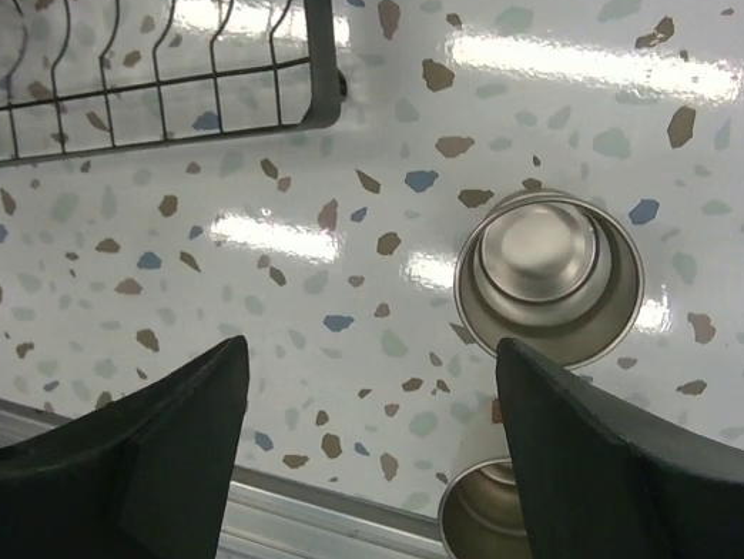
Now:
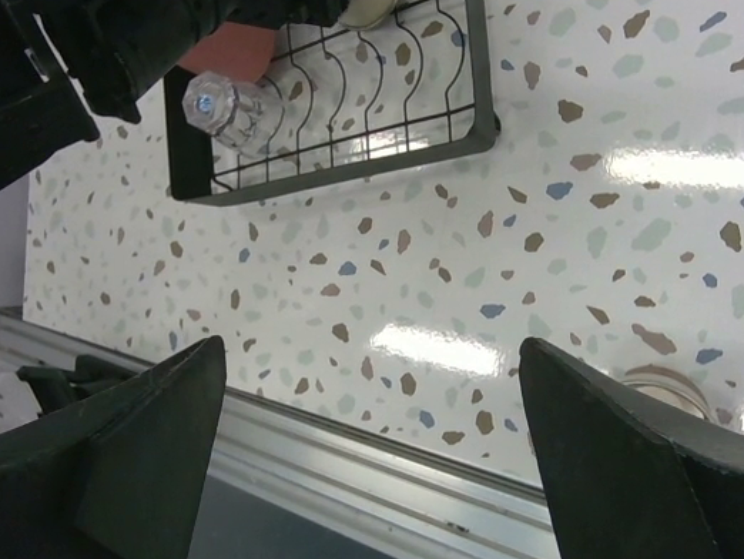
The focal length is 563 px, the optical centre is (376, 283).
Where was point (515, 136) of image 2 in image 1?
[365, 103]
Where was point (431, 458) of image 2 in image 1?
[272, 482]
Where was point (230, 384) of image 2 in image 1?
[7, 397]
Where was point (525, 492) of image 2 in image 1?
[378, 515]
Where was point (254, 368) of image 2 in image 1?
[36, 378]
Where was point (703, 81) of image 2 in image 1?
[602, 57]
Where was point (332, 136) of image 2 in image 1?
[109, 76]
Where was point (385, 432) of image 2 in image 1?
hidden
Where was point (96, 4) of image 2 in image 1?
out of view
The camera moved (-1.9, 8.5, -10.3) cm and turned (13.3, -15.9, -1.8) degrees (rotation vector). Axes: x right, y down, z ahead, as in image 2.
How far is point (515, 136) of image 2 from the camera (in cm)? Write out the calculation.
Same point in image 1: (365, 103)
Lens distortion: small
Corrected for the turn = (365, 103) rotated by (-13.3, 15.9, 1.8) degrees = (526, 239)
Parallax in y = 239 - 136 = 103 px
Pixels from centre = 239 - 283 = -44 px
Depth = (focal length × move down - pixels from centre × move ahead) / parallax = (563 × 8.5 - (-44) × (-10.3)) / 103 = (4785.5 - 453.2) / 103 = 4332.3 / 103 = 42.1 cm
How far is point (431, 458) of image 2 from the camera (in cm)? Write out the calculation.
Same point in image 1: (272, 482)
Lens distortion: small
Corrected for the turn = (272, 482) rotated by (-13.3, 15.9, 1.8) degrees = (418, 640)
Parallax in y = 640 - 458 = 182 px
Pixels from centre = 640 - 283 = 357 px
Depth = (focal length × move down - pixels from centre × move ahead) / parallax = (563 × 8.5 - 357 × (-10.3)) / 182 = (4785.5 - (-3677.1)) / 182 = 8462.6 / 182 = 46.5 cm
